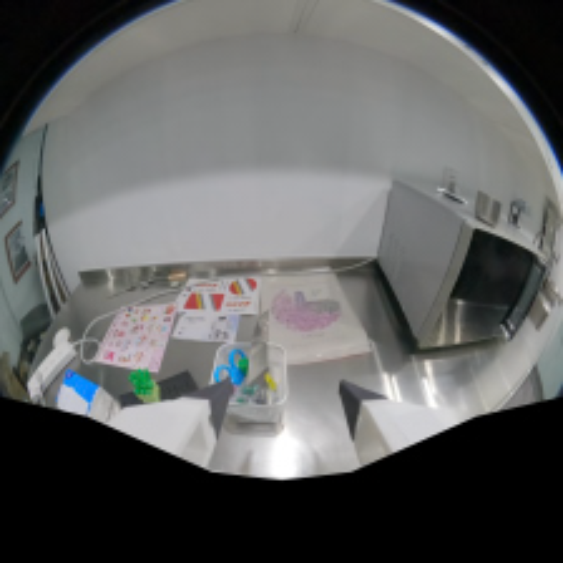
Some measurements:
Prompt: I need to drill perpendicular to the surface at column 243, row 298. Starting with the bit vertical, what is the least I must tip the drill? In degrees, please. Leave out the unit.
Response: 1

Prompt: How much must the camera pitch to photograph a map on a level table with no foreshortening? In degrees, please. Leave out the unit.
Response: 55

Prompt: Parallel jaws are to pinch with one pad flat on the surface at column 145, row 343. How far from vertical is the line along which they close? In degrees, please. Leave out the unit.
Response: 0

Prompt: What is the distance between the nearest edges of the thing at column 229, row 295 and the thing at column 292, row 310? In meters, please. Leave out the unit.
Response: 0.033

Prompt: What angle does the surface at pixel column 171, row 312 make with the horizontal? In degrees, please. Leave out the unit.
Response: 0

